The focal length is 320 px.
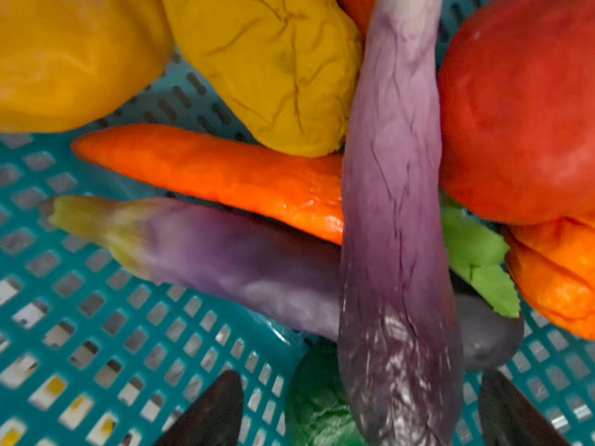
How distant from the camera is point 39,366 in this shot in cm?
12.7

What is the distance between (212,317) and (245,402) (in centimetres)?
4.2

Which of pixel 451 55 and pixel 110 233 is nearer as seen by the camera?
pixel 451 55

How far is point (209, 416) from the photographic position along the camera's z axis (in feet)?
0.268

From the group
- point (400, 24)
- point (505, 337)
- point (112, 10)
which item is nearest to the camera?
point (400, 24)

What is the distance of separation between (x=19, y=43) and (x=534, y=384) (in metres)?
0.231

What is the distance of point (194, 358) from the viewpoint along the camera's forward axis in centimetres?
16.3

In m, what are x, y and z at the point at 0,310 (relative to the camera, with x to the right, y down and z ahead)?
(-0.092, 0.025, 0.126)

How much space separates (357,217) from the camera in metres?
0.094

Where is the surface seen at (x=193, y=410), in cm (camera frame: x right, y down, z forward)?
(-2.2, 4.0, 8.2)

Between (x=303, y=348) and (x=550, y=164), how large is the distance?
16.2 cm

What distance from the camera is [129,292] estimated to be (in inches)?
6.13

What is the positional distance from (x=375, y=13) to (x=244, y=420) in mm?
172

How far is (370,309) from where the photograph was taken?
94mm

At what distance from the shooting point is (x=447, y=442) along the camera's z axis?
0.099 metres

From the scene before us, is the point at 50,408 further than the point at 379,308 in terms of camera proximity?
Yes

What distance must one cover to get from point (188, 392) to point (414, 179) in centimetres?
13.1

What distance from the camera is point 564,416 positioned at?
13.4 cm

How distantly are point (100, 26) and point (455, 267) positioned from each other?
0.469ft

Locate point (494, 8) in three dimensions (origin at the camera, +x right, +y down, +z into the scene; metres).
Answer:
(0.061, -0.062, 0.087)

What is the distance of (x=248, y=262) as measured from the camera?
5.61 inches

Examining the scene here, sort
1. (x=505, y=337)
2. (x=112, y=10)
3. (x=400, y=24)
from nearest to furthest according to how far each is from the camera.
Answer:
(x=400, y=24)
(x=112, y=10)
(x=505, y=337)

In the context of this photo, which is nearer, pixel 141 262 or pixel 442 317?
pixel 442 317
